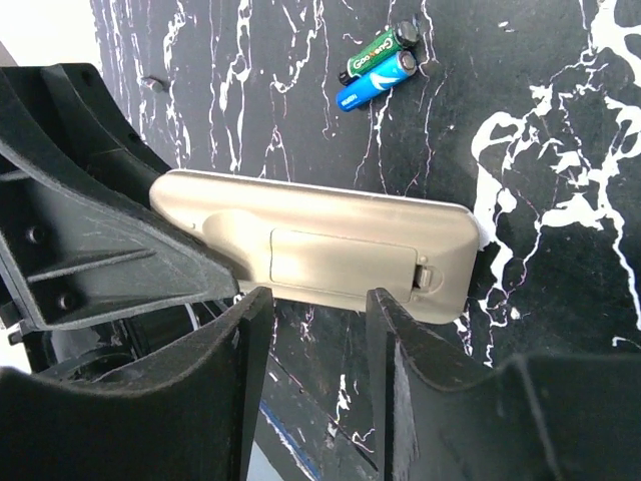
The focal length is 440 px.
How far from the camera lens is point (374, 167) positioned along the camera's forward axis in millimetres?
207

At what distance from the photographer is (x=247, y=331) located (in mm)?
110

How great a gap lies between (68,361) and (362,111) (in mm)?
315

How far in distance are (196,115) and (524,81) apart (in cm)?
28.0

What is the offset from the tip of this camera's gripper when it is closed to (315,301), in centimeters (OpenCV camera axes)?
(0.0, 0.6, 2.8)

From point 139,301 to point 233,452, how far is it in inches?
4.14

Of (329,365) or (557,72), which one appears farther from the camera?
(329,365)

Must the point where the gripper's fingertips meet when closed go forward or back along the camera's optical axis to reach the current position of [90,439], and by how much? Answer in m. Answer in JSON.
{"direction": "back", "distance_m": 0.103}

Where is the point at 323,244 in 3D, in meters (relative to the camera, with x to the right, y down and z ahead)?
(0.001, 0.001, 0.163)

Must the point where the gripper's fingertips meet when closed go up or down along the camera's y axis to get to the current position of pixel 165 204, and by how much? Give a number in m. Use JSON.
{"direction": "up", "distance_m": 0.033}

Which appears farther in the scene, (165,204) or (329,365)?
(329,365)

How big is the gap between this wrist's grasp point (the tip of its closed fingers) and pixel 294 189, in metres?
0.043

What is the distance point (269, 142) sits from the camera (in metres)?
0.278

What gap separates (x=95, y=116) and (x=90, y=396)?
179 millimetres

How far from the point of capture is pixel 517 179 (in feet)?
0.493

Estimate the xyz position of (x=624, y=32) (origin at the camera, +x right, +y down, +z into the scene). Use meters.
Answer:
(0.084, -0.057, 0.116)

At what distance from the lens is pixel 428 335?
3.85 inches

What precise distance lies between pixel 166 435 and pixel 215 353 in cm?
2.9

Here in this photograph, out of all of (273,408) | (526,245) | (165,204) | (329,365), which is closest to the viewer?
(526,245)

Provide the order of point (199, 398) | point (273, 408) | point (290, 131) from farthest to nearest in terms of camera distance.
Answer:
point (273, 408) > point (290, 131) > point (199, 398)

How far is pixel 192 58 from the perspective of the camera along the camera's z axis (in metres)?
0.341

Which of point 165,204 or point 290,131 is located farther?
point 290,131

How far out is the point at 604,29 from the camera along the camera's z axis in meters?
0.119

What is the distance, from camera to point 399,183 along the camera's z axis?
19.7 cm

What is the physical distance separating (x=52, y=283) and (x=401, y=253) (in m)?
0.139

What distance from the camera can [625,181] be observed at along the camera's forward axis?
0.123 meters

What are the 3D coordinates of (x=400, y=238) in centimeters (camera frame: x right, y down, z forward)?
(2.9, -0.1, 15.8)
